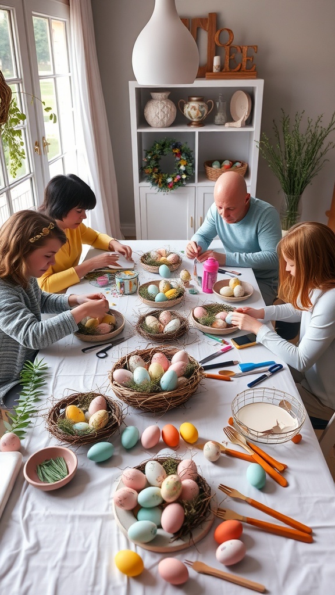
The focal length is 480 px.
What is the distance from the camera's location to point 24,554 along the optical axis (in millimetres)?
943

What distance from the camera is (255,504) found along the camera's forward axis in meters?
1.03

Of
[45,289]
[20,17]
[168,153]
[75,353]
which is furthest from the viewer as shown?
[168,153]

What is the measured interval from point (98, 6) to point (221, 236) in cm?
249

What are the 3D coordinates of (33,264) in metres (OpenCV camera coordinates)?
(-0.46, -0.11, 1.66)

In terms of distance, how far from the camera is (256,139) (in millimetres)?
3646

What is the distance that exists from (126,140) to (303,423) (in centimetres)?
349

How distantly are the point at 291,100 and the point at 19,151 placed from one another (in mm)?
2409

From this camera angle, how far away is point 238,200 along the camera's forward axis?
2244mm

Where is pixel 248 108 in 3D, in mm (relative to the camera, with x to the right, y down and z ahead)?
(616, -1447, 3672)

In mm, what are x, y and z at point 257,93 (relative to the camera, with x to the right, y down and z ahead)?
(668, -1505, 3547)

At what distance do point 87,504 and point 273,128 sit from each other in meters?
3.68

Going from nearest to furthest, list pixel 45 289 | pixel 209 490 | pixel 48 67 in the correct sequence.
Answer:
pixel 209 490
pixel 45 289
pixel 48 67

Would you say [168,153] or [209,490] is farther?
[168,153]

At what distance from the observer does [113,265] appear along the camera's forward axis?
2.27 m

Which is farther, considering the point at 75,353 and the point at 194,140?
the point at 194,140

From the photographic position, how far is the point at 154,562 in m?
0.93

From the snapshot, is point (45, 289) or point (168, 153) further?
point (168, 153)

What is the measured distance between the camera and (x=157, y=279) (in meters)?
2.12

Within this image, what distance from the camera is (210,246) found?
2.56m

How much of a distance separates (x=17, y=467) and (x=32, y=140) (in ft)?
7.58

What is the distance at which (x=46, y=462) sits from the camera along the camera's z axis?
1144 mm

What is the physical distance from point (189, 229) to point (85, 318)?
2383 mm
